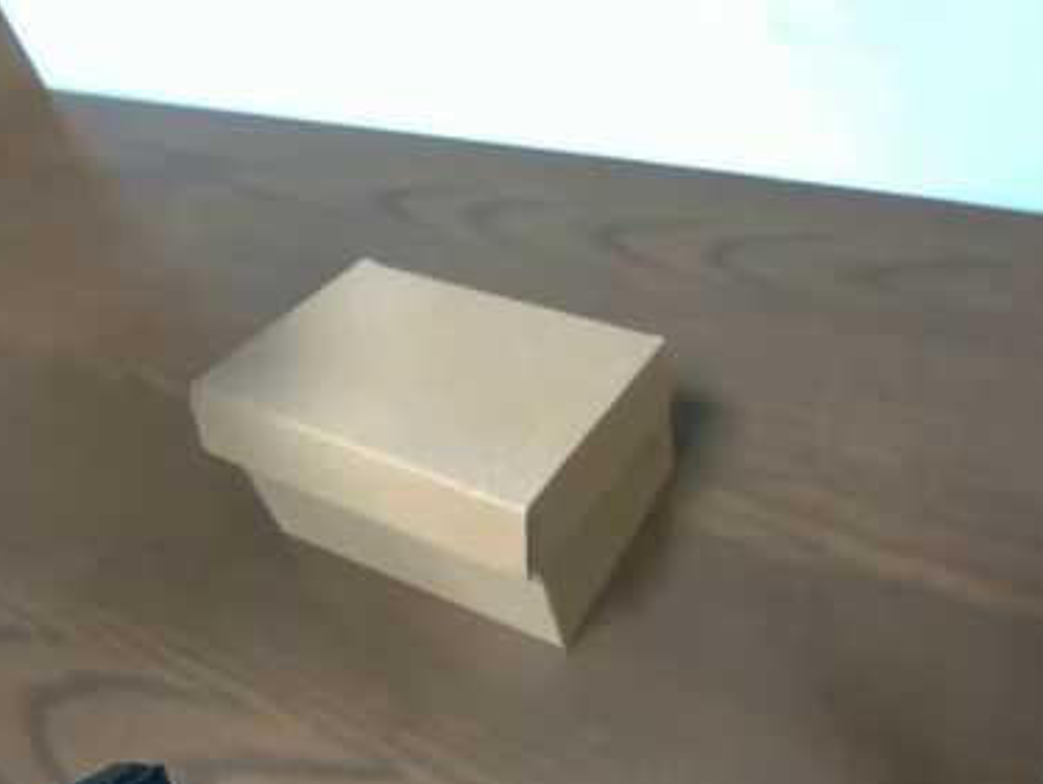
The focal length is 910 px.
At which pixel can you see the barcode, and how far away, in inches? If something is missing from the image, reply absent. absent
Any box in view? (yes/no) Yes.
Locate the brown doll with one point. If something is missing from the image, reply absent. absent
